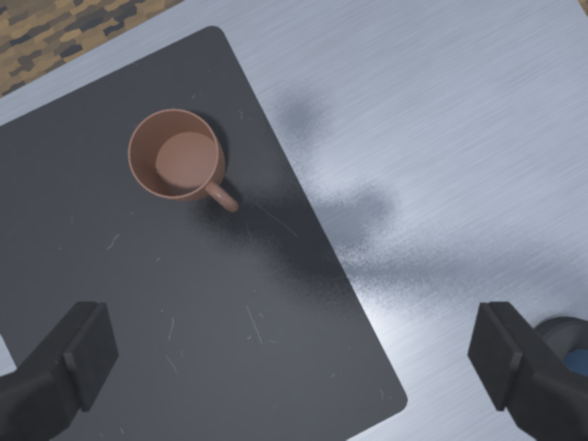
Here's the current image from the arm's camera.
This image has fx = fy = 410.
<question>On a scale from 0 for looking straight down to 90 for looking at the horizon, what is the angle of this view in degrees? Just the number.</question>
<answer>2</answer>
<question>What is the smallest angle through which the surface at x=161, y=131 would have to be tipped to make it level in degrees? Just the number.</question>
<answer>86</answer>
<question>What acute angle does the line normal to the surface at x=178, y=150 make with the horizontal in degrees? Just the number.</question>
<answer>90</answer>
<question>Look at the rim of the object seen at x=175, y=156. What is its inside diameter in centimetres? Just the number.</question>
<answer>6.9</answer>
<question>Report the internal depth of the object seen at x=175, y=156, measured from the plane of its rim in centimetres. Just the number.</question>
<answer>5.5</answer>
